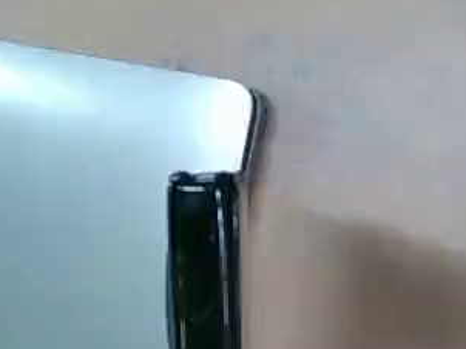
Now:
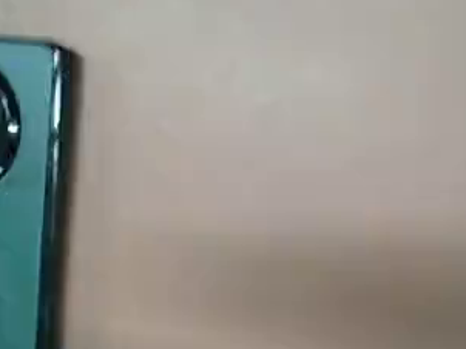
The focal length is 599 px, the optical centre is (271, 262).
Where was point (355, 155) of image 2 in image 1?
out of view
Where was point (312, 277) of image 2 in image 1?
out of view
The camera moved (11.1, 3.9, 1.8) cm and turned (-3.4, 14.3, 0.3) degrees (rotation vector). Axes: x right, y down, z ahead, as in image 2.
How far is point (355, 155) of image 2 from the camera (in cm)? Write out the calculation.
In image 1: out of view, so can't triangulate
Depth ≈ 18.7 cm
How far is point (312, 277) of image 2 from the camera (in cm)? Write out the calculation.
In image 1: out of view, so can't triangulate
Depth ≈ 19.5 cm
